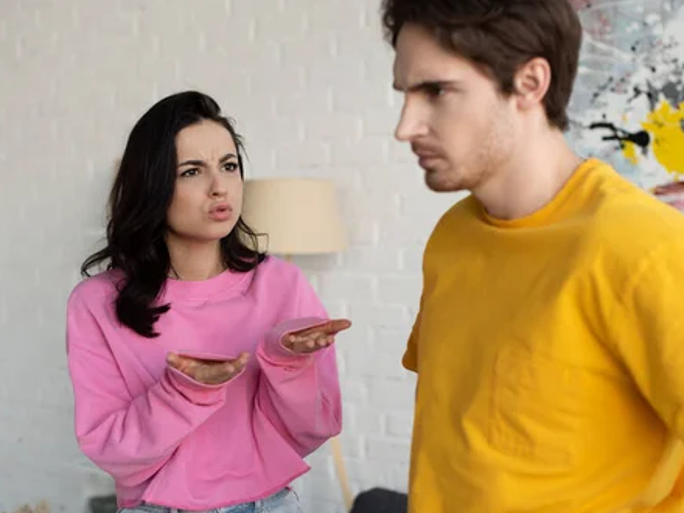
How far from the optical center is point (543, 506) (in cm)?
114

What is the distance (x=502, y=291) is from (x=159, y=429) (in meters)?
0.85

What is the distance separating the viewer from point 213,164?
204cm

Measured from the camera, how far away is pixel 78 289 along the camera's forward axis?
6.70 ft

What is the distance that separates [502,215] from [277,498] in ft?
3.15

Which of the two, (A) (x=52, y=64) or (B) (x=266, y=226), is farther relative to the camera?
(A) (x=52, y=64)

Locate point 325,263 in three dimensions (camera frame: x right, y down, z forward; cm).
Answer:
(-5, 2, 353)

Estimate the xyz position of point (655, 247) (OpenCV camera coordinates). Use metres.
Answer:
(0.31, -0.01, 1.02)

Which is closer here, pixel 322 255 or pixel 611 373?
pixel 611 373

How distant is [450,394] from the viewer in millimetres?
1266

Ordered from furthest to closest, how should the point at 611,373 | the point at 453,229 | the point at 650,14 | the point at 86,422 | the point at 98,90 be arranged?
1. the point at 98,90
2. the point at 650,14
3. the point at 86,422
4. the point at 453,229
5. the point at 611,373

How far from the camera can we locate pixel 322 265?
3.54m

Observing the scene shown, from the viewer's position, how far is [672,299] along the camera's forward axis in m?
1.00

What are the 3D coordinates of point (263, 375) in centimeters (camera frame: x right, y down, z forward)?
(-15, 23, 201)

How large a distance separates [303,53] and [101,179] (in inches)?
43.9

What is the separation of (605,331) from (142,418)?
1053 millimetres

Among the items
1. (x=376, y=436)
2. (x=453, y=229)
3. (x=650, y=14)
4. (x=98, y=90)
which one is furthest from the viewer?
(x=98, y=90)

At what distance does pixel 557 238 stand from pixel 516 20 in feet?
0.80

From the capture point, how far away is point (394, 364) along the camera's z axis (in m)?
3.37

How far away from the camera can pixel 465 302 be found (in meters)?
1.28

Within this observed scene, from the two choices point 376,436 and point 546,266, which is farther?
point 376,436

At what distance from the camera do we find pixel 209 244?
2.07 metres

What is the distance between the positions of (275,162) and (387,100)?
1.67 feet
